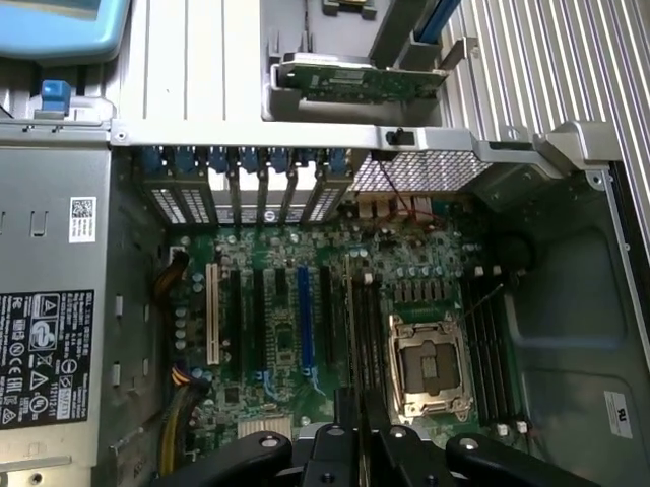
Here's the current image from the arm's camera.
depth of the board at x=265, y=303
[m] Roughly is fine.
Looks like 0.37 m.
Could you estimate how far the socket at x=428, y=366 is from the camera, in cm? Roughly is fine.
Maybe 38 cm.
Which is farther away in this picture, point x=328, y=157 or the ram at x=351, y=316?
The ram at x=351, y=316 is further.
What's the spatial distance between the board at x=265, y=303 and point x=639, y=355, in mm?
Straight line: 285 mm.
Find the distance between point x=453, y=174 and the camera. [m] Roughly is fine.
I'd estimate 0.34 m.
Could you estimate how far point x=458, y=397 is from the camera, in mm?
About 373 mm.
